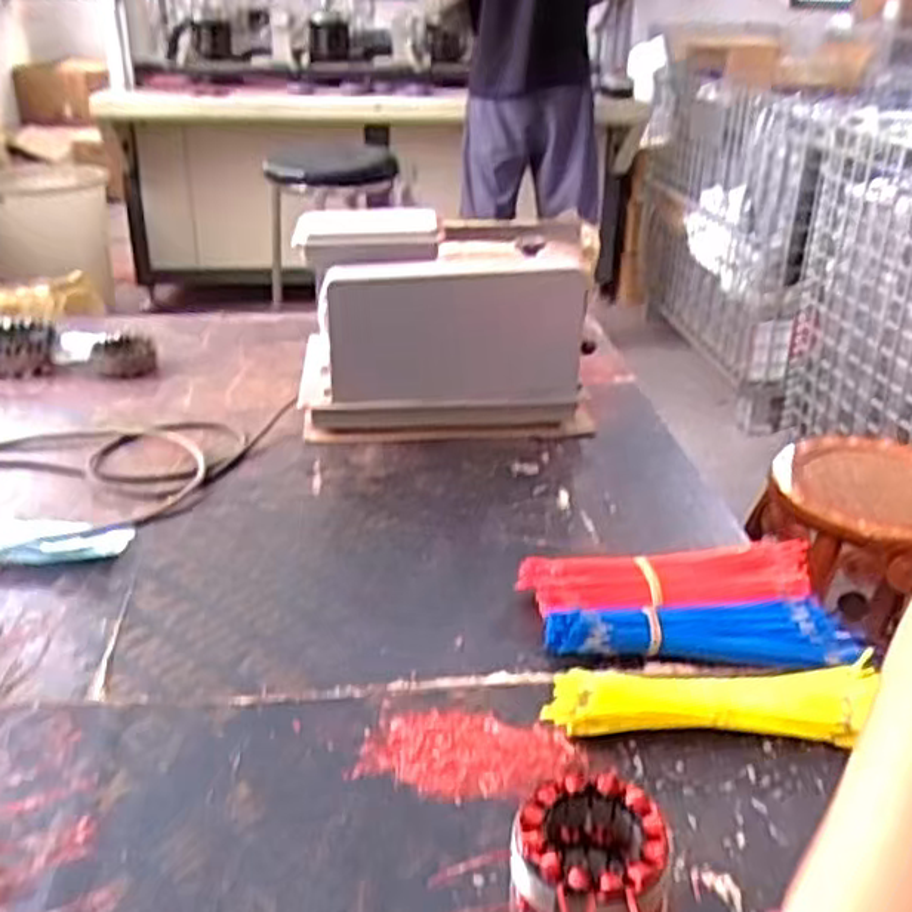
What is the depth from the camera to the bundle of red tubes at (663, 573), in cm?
84.5
